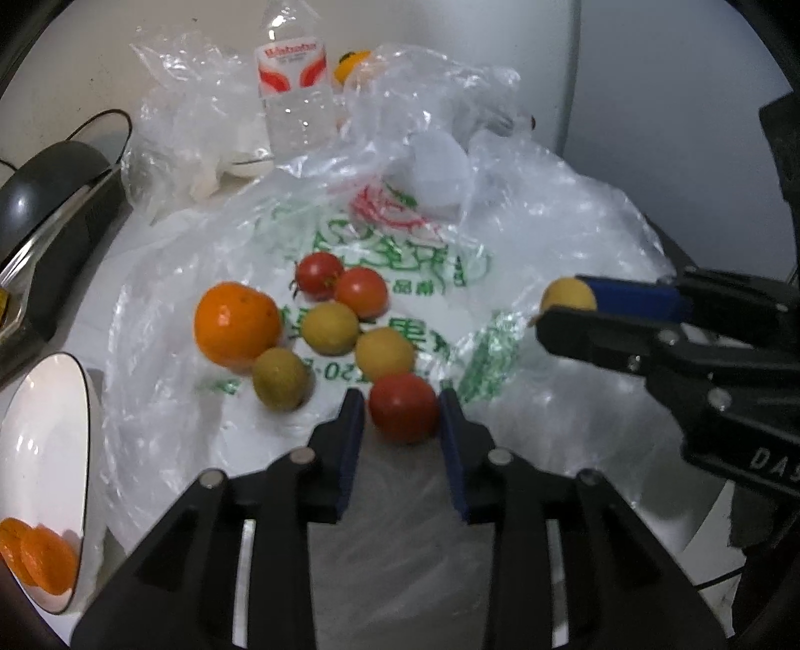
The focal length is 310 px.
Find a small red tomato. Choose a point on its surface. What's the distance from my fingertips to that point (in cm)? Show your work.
Where the fingertips would meet: pixel (396, 402), depth ~ 13.1 cm
Small red tomato: pixel (404, 407), depth ~ 10.7 cm
Ahead = object depth - fingertip depth = 10.7 - 13.1 = -2.4 cm
Right of the fingertips ~ 0.3 cm
Down from the fingertips ~ -0.5 cm
Distance = sqrt(ahead**2 + right**2 + down**2) = sqrt((-2.4)**2 + 0.3**2 + (-0.5)**2) = 2.5 cm
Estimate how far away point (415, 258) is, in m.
0.192
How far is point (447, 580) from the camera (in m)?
0.081
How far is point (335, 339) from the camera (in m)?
0.137
